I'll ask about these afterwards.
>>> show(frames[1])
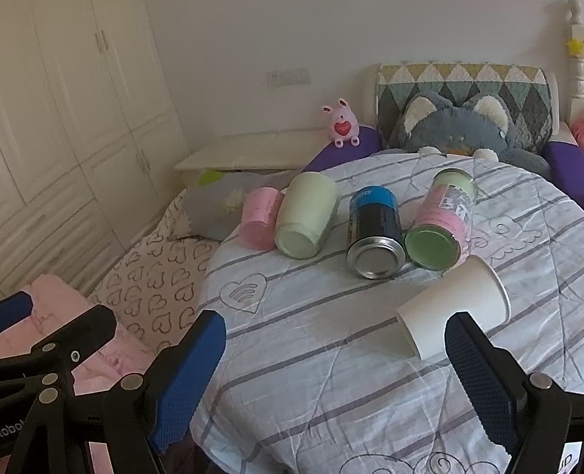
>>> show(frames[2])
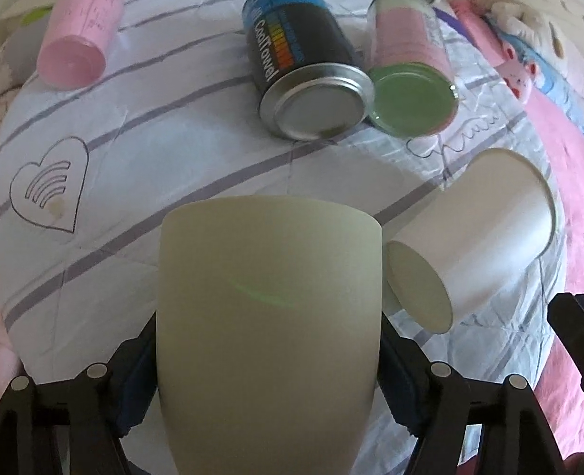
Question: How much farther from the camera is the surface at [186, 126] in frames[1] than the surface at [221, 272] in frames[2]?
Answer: 2.041 m.

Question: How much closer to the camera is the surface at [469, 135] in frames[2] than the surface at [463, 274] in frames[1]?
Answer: 0.041 m.

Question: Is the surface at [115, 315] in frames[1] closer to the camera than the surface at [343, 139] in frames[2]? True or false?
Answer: False.

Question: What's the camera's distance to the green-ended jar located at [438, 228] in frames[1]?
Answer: 0.320 m.

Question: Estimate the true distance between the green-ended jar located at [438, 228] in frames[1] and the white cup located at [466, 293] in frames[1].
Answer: 0.099 m.

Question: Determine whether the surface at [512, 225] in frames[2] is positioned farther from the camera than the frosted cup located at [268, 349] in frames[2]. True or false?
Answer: True.

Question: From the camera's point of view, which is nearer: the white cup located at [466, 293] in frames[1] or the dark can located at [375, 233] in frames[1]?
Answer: The white cup.

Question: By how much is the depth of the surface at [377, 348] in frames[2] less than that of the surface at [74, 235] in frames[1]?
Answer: 1.482 m.

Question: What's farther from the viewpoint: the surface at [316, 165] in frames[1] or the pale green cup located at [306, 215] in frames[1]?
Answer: The surface at [316, 165] in frames[1].

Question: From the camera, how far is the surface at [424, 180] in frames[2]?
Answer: 0.184 m.

